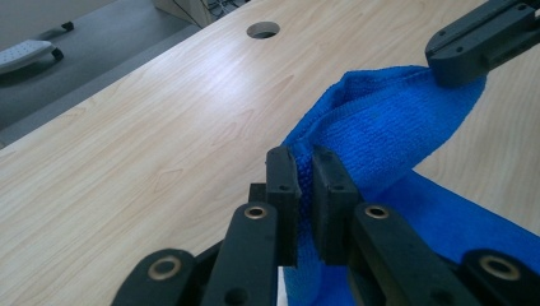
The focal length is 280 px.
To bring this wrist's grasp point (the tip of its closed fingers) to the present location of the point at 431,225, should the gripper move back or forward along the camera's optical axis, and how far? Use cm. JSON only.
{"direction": "forward", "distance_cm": 8.7}

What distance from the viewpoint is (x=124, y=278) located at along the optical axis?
0.205 m

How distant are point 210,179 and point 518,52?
0.221 metres

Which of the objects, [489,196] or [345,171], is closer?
[345,171]

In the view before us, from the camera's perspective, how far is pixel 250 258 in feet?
0.180

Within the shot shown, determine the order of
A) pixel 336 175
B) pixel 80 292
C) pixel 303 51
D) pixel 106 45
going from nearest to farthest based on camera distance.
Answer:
pixel 336 175 → pixel 80 292 → pixel 303 51 → pixel 106 45

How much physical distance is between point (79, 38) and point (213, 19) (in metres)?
0.815

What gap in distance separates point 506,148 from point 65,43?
6.781 feet

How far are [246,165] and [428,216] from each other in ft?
0.506

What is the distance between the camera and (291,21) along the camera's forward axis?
16.31 inches

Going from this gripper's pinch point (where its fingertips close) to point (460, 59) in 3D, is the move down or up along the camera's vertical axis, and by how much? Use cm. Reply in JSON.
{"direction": "up", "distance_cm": 5.0}

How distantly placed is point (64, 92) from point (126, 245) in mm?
1469

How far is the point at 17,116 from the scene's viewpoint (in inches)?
49.22

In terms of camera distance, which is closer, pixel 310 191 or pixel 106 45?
pixel 310 191

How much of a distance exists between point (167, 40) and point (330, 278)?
1.662 metres

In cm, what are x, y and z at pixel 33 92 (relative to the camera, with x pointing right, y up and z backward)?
(-116.9, 29.9, -135.3)

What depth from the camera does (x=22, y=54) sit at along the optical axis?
54.48 inches

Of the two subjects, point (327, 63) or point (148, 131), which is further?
point (327, 63)

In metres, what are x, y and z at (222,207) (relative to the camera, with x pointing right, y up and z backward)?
(-0.041, -0.046, -0.233)

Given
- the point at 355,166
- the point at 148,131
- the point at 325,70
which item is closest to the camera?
the point at 355,166

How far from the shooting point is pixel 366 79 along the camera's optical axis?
132 mm

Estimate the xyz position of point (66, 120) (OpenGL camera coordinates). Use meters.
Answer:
(-0.238, 0.038, -0.321)

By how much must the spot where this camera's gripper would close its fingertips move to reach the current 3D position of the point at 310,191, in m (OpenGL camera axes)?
(0.004, -0.006, 0.020)

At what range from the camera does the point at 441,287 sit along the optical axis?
0.152ft

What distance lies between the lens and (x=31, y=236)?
0.233 metres

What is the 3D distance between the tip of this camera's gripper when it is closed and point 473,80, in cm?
10.0

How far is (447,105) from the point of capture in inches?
5.04
